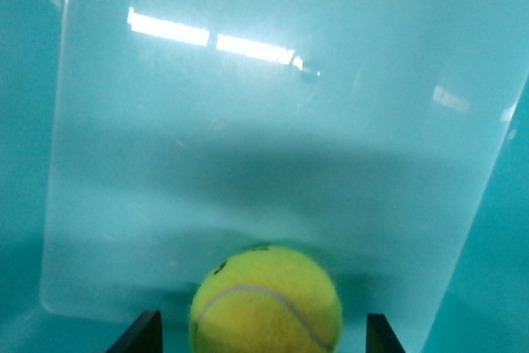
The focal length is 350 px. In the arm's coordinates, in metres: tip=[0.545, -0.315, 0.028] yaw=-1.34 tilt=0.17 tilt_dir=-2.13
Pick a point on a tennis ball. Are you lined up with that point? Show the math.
Tennis ball: pixel (266, 324)
Going straight down, the gripper lands at: (267, 321)
Offset right in the picture ≈ -0.001 m
Offset up in the picture ≈ 0.009 m
Picture right, in the arm's axes = (cos(yaw), sin(yaw)) = (cos(-1.34), sin(-1.34)) = (0.229, -0.973)
Picture up, in the arm's axes = (-sin(yaw), cos(yaw)) = (0.973, 0.229)
Move = offset right × picture right + offset up × picture up = -0.001 × (0.229, -0.973) + 0.009 × (0.973, 0.229) = (0.009, 0.003) m
New position = tip + move = (0.545, -0.315) + (0.009, 0.003) = (0.554, -0.312) m
Distance to move = √(0.009² + 0.003²) = 0.009 m
Lined up (within 0.02 m)? 0.009 < 0.02, so yes
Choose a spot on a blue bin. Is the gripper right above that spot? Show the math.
Blue bin: pixel (270, 113)
Going straight down, the gripper lands at: (267, 321)
Offset right in the picture ≈ 0.006 m
Offset up in the picture ≈ 0.095 m
Picture right, in the arm's axes = (cos(yaw), sin(yaw)) = (cos(-1.34), sin(-1.34)) = (0.229, -0.973)
Picture up, in the arm's axes = (-sin(yaw), cos(yaw)) = (0.973, 0.229)
Move = offset right × picture right + offset up × picture up = 0.006 × (0.229, -0.973) + 0.095 × (0.973, 0.229) = (0.094, 0.016) m
New position = tip + move = (0.545, -0.315) + (0.094, 0.016) = (0.639, -0.299) m
Distance to move = √(0.094² + 0.016²) = 0.095 m
Lined up (within 0.02 m)? 0.095 ≥ 0.02, so no
